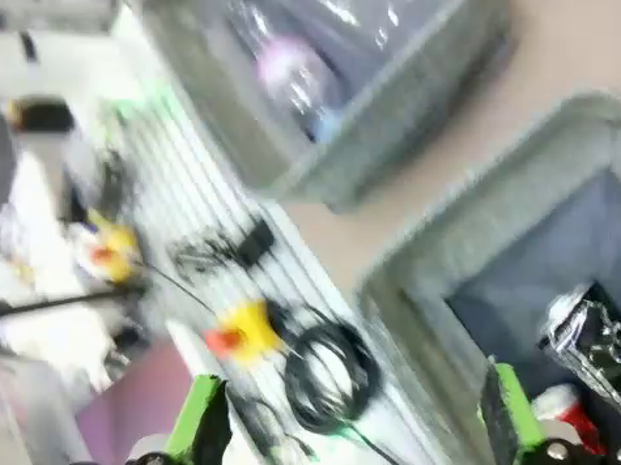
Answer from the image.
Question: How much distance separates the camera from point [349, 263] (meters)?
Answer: Approximately 0.423 meters.

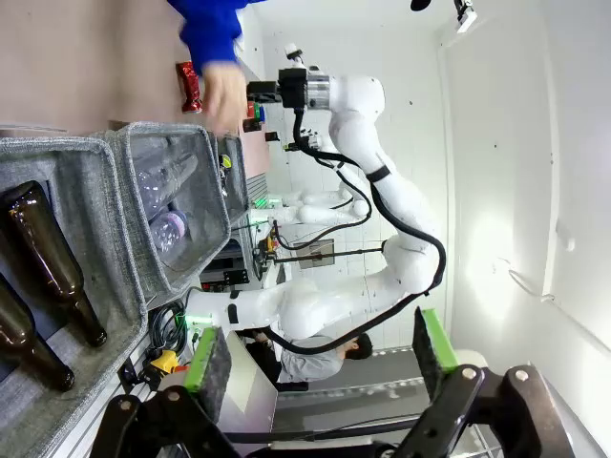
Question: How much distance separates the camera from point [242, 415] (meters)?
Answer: Approximately 0.927 meters.

